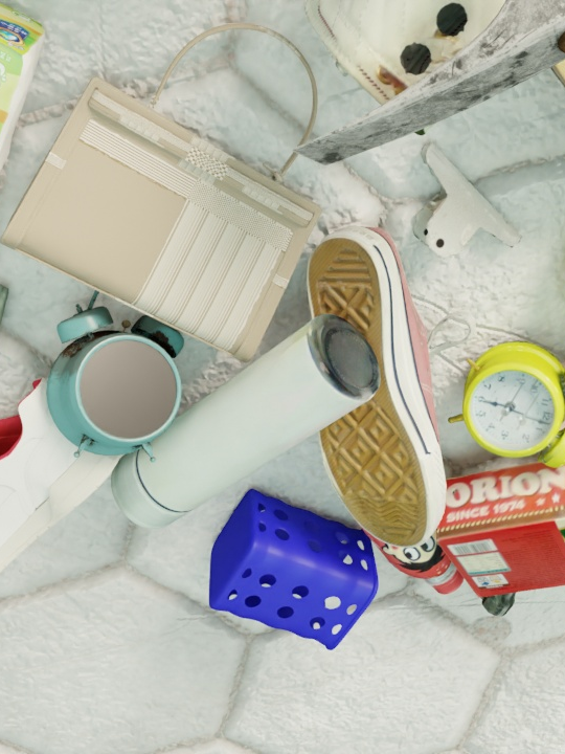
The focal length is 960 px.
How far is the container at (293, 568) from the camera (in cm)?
79.8
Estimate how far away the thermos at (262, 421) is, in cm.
68.8
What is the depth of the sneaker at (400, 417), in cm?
71.0
